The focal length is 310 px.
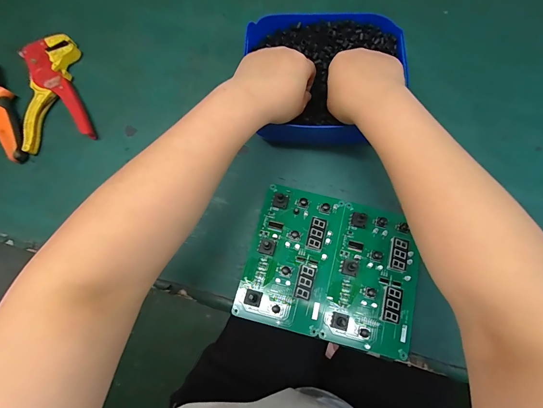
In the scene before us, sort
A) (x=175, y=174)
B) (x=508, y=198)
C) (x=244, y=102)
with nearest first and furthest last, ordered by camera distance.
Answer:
(x=508, y=198)
(x=175, y=174)
(x=244, y=102)

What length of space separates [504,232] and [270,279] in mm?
242

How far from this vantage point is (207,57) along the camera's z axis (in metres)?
0.479

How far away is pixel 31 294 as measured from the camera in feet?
0.709

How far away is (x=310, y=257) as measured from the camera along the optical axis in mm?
367

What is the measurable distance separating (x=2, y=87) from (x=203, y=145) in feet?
1.272

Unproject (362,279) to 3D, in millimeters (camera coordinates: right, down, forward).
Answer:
(109, 89, 354)

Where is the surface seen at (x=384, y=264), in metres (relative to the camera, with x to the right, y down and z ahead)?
(0.137, 0.073, 0.358)

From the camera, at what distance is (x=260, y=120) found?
0.958 feet

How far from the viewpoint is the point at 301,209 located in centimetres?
38.5

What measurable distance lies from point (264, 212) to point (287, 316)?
126mm

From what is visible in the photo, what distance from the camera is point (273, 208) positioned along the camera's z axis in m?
0.391

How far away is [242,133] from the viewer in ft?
0.922

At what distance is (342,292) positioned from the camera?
35.1 centimetres

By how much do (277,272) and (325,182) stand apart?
0.136m

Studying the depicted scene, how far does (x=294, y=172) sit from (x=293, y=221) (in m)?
0.069

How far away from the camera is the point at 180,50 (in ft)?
1.580

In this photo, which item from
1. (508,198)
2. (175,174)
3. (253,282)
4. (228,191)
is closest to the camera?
(508,198)

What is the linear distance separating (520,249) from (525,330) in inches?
1.88

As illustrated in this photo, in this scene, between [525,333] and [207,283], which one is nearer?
[525,333]

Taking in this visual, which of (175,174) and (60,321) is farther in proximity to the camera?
(175,174)

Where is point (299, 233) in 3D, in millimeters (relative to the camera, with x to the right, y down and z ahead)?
(34, 35, 370)

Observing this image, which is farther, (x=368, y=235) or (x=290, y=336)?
(x=290, y=336)
